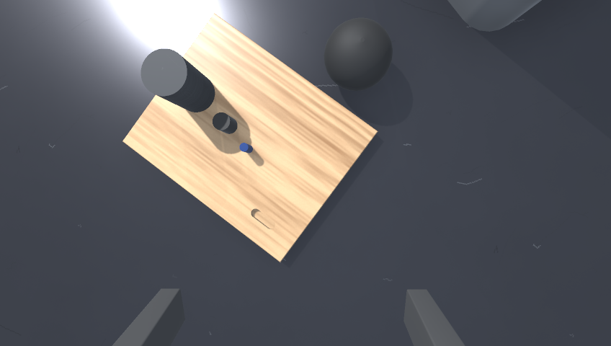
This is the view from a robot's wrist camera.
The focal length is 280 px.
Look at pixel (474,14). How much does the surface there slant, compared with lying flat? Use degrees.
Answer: 90
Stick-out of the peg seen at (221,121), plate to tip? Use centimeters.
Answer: 1.6
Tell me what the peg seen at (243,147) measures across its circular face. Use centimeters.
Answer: 0.6
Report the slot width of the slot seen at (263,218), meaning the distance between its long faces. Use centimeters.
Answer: 0.6
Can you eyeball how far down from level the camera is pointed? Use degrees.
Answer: 87
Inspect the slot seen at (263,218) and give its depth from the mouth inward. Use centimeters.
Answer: 0.3
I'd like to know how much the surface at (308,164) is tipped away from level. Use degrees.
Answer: 0
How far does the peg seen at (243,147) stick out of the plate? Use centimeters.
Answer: 1.3
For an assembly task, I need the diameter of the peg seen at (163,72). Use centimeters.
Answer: 2.7
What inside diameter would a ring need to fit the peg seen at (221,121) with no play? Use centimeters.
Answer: 1.2
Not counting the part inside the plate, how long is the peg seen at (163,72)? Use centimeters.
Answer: 4.1
